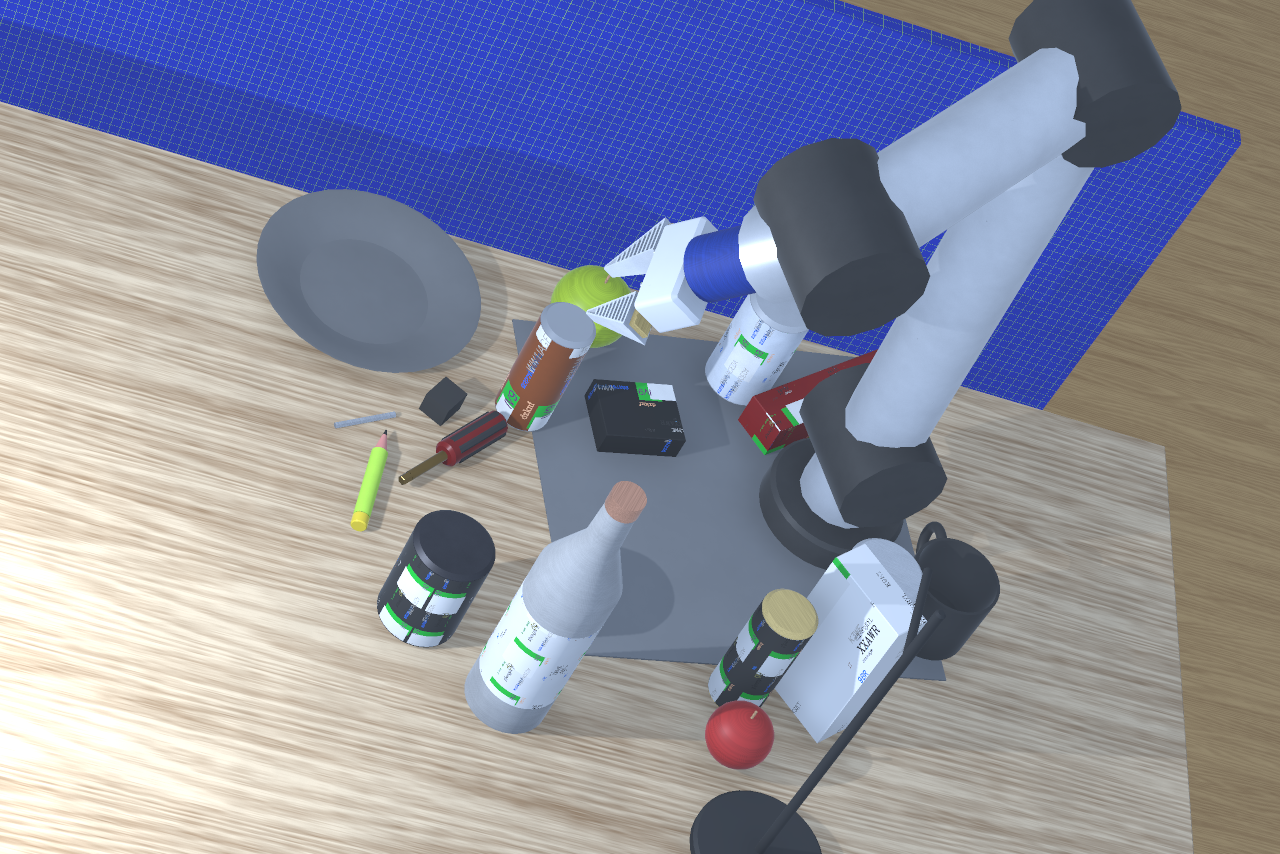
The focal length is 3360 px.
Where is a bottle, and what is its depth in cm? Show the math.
Location: (553, 619)
Edge pixels: (524, 581), (600, 629)
Size in pixels = √((600 - 524)² + (629 - 581)²) = 90 px
Physical size ≈ 7.4 cm
Depth = focal length × physical size / size in pixels = 3360 × 7.4 / 90 = 276.3 cm
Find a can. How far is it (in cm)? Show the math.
Location: (436, 578)
Edge pixels: (401, 640), (470, 517)
Size in pixels = √((470 - 401)² + (640 - 517)²) = 141 px
Physical size ≈ 12.6 cm
Depth = focal length × physical size / size in pixels = 3360 × 12.6 / 141 = 300.3 cm
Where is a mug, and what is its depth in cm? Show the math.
Location: (954, 590)
Edge pixels: (956, 539), (958, 650)
Size in pixels = √((958 - 956)² + (650 - 539)²) = 111 px
Physical size ≈ 10.3 cm
Depth = focal length × physical size / size in pixels = 3360 × 10.3 / 111 = 311.8 cm
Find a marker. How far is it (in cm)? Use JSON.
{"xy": [370, 485], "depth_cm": 297.8}
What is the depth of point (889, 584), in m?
2.909
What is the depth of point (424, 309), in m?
3.146
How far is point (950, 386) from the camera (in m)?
2.971
